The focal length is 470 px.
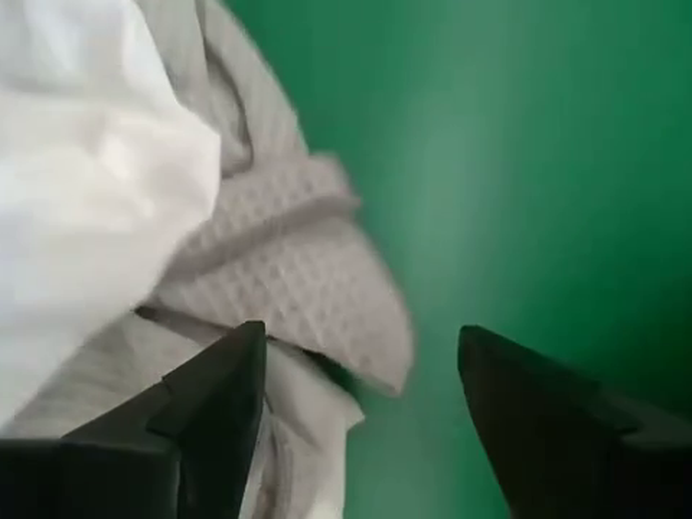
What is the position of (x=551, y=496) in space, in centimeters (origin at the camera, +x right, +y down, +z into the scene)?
(3.1, 3.6, 7.3)

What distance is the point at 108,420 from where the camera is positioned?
61 millimetres

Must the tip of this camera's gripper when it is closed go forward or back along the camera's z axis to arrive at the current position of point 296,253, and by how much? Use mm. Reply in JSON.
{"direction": "forward", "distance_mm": 68}

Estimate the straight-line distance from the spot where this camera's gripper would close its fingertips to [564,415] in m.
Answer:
0.049

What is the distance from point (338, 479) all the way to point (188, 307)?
94 mm

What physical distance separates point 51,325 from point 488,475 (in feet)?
0.619

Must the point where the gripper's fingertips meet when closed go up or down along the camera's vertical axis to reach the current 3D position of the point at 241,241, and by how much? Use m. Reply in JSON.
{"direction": "up", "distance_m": 0.026}

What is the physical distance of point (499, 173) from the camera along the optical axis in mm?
213

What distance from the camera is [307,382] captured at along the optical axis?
18.3cm

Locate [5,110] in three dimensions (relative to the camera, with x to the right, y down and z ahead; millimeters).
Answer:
(-121, -53, 158)

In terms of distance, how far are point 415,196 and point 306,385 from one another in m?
0.095

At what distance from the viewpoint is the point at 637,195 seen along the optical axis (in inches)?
8.53

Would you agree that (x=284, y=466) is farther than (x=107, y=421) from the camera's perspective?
Yes

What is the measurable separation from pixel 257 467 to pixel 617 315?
170 mm

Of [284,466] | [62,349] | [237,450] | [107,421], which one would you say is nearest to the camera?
[107,421]

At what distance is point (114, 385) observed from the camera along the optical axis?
0.150 m

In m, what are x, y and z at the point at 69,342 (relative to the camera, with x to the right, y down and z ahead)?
(-0.092, 0.028, 0.150)

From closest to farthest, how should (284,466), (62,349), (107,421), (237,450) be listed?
(107,421)
(237,450)
(62,349)
(284,466)

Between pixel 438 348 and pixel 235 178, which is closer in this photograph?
pixel 235 178

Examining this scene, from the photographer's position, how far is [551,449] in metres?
0.072

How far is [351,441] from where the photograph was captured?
20.7 cm

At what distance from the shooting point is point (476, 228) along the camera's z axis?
212mm

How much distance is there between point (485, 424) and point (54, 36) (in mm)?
181

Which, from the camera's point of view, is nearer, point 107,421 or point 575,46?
point 107,421

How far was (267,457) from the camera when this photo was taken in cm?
17.3

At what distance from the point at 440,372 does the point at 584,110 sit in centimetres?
13.5

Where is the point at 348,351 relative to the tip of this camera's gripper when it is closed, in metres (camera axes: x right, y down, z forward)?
(-0.004, 0.015, 0.064)
